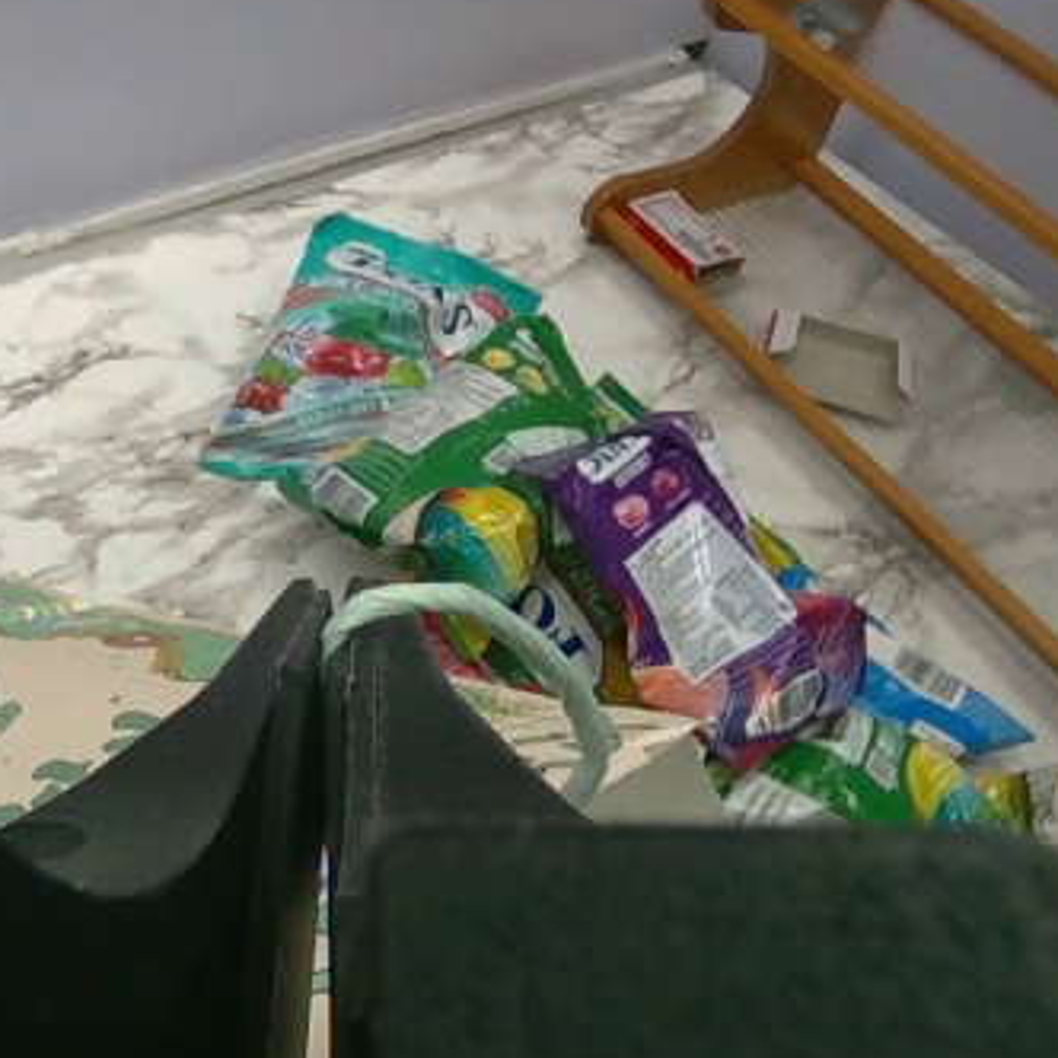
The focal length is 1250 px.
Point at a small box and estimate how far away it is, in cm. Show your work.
Pixel: (852, 371)
Opposite edges: (767, 345), (911, 386)
Size in the image = √((911 − 767)² + (386 − 345)²) = 150 px
Actual size ≈ 8.5 cm
Distance from the camera = focal length × actual size ÷ size in the image = 1250 × 8.5 ÷ 150 = 70.8 cm
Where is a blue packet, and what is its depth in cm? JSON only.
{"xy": [909, 689], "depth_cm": 51.9}
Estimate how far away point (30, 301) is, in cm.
64.5
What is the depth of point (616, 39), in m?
0.903
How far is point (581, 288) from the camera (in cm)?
72.2
